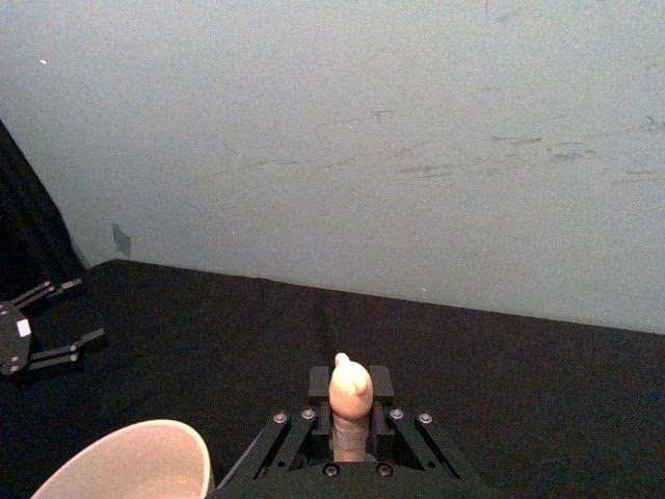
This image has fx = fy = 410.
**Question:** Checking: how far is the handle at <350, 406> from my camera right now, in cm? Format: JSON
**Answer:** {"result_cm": 14}

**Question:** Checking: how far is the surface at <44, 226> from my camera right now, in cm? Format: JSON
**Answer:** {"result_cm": 86}

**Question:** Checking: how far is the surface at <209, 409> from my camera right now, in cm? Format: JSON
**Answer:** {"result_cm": 40}

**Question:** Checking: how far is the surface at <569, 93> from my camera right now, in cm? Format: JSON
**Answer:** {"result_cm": 30}

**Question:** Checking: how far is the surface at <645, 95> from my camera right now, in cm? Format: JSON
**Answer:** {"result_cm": 28}

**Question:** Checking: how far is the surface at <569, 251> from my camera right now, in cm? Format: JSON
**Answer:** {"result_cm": 36}

